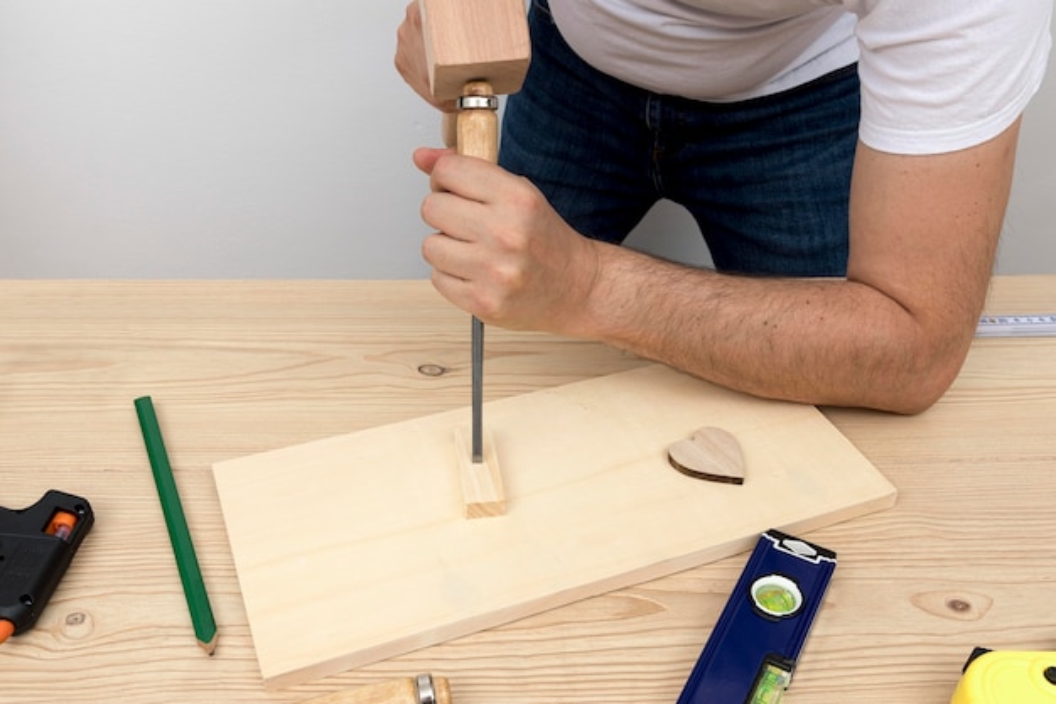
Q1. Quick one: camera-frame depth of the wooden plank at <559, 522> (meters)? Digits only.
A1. 0.989

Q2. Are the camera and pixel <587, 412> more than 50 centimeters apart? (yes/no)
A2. yes

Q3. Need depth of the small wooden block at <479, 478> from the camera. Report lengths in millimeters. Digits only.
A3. 998

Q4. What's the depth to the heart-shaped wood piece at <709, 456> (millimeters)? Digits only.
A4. 1039

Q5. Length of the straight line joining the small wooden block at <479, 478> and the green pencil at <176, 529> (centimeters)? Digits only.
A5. 19.5

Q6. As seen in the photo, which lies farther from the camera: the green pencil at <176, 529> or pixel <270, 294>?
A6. pixel <270, 294>

